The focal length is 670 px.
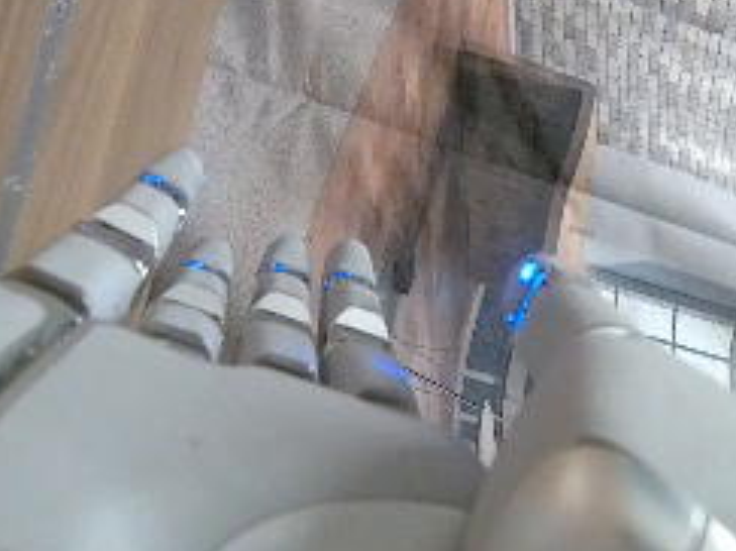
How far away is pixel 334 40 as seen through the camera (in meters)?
0.54

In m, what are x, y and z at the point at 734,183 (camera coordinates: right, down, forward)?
(0.328, -0.077, 0.574)

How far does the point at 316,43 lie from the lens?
1.763 feet

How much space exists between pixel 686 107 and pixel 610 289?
16.7cm

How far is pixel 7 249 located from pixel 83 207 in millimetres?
72

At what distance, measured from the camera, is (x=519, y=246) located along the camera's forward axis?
556mm

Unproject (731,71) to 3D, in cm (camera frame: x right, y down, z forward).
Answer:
(33.4, -17.3, 58.0)

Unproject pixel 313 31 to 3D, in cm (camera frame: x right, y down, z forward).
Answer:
(-4.3, -18.6, 53.7)

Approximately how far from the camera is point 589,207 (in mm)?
561

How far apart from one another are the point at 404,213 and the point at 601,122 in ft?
0.61

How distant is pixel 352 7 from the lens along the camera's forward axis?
0.54 meters

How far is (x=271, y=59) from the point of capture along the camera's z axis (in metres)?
0.53

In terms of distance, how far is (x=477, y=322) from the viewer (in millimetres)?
556

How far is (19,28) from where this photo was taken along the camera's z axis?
220mm

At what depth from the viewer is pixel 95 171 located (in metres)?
0.33

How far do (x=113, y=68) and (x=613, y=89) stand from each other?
16.46 inches
